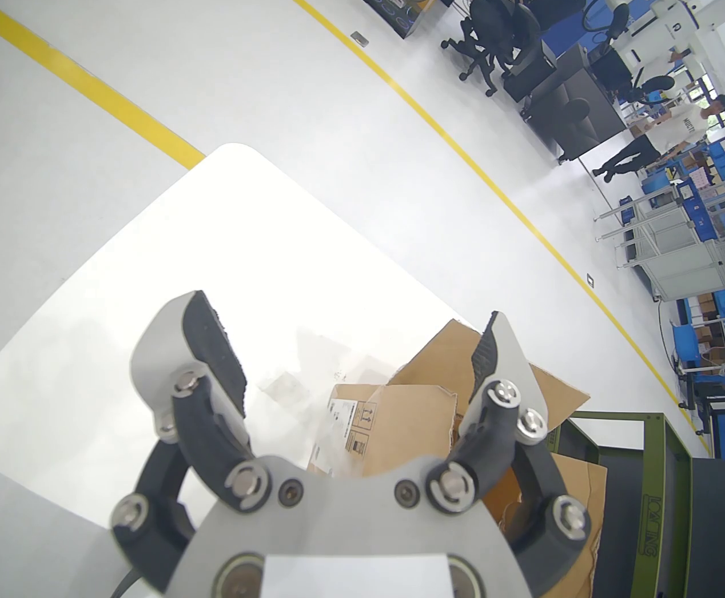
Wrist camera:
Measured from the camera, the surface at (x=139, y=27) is forty-one inches away.
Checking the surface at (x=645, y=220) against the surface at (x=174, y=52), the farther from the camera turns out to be the surface at (x=645, y=220).
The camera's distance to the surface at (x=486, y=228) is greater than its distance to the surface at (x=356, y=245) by fifty-five inches.
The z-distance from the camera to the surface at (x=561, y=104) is one hundred two inches.
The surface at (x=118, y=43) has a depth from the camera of thirty-nine inches.
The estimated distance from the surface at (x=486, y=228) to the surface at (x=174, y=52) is seventy-nine inches.
